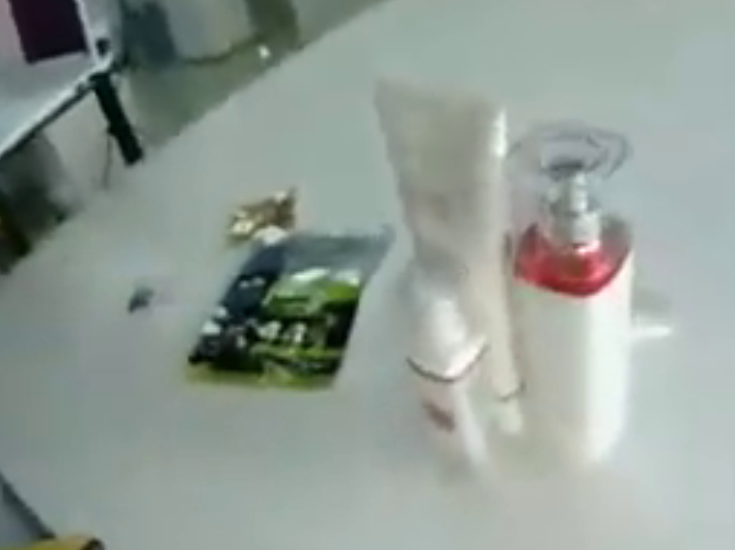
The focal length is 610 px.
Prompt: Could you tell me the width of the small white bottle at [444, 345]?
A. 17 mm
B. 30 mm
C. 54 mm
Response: B

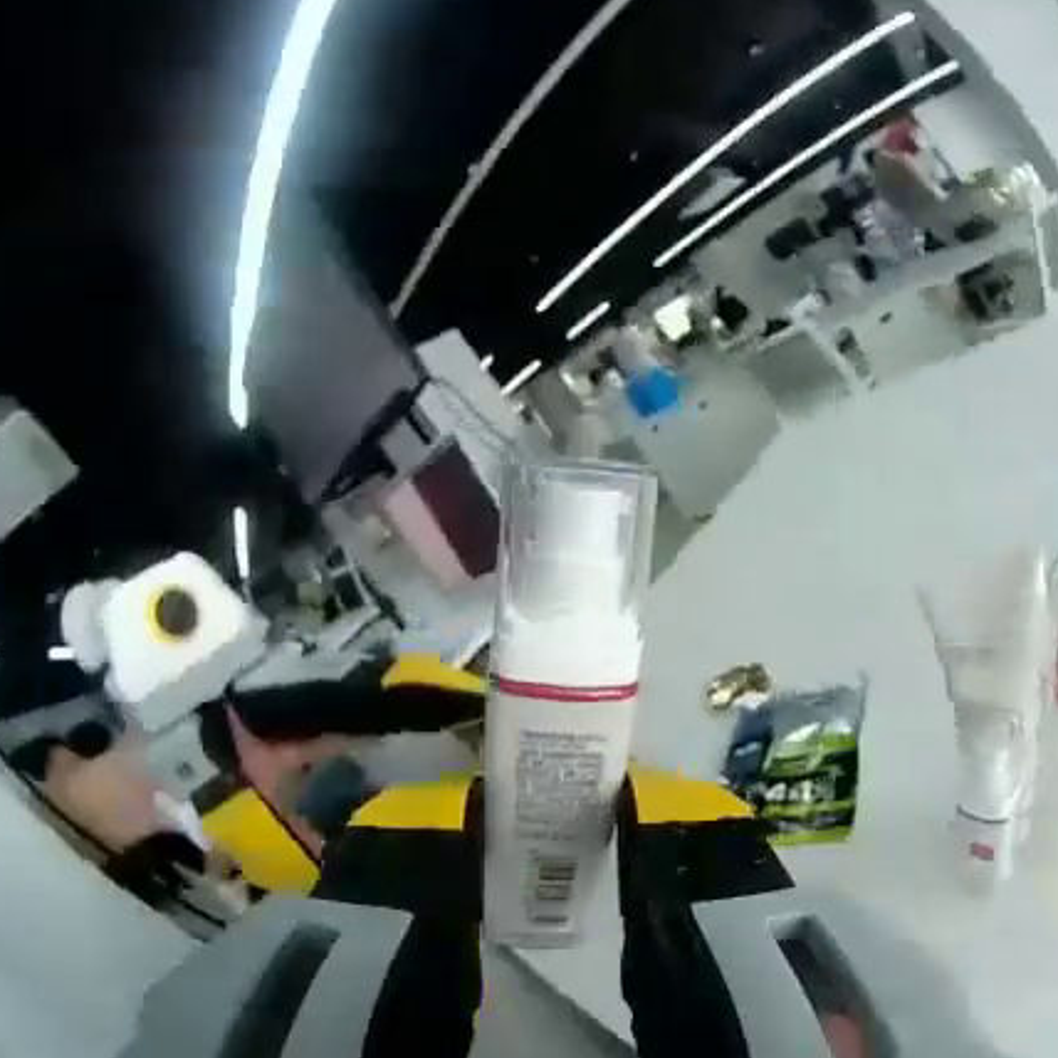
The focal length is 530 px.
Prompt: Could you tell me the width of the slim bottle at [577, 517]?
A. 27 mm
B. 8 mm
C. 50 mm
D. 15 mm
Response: A

